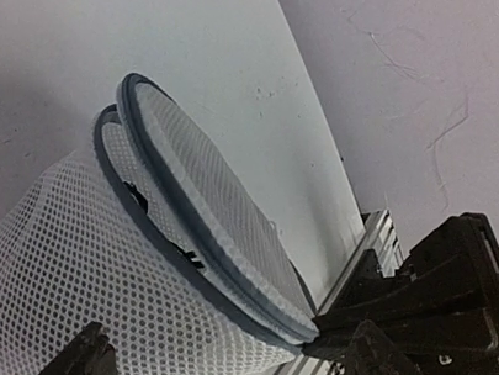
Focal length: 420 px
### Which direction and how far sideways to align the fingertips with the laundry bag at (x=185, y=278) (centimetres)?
Left: 1.5 cm.

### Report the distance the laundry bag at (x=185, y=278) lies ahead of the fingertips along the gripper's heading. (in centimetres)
3.5 cm.

